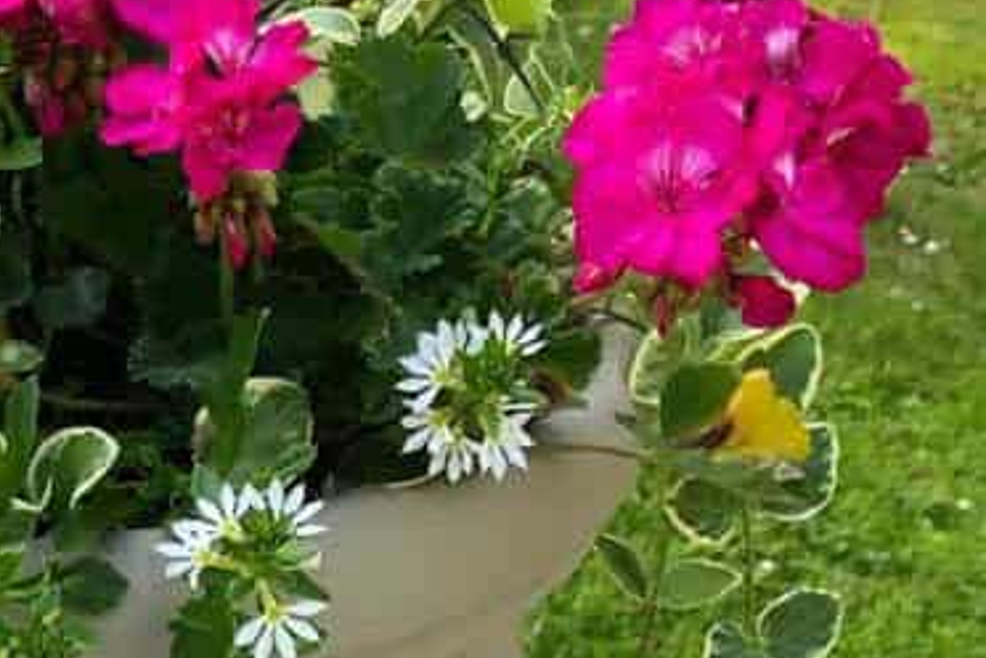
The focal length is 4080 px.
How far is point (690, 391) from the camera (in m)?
1.387
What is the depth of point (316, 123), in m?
1.451
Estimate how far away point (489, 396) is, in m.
1.366
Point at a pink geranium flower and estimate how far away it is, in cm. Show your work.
Location: (738, 144)
Opposite edges: (576, 234), (894, 59)
Apparent size = √((894 - 576)² + (234 - 59)²) = 363 px
Actual size ≈ 11.8 cm
Distance = focal length × actual size / apparent size = 4080 × 11.8 / 363 = 132.6 cm
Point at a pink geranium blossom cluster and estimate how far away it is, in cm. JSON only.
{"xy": [117, 22], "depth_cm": 137.6}
